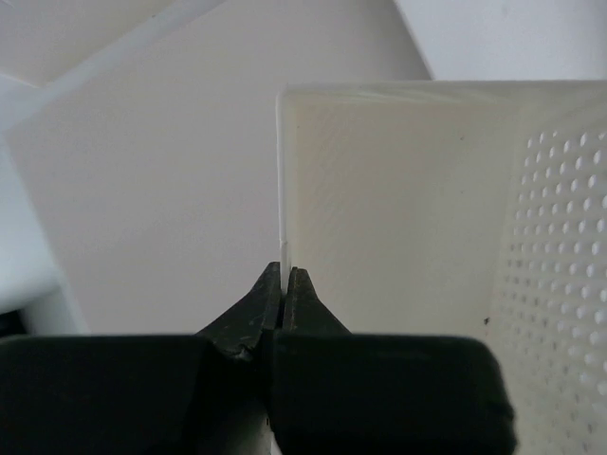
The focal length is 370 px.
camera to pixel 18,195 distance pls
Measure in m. 0.535 metres
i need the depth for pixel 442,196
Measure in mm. 208 millimetres
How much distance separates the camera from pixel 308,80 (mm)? 474 millimetres
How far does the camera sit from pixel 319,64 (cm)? 47.2 centimetres
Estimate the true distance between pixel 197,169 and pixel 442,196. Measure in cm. 36.6 centimetres
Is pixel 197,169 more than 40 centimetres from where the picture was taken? yes
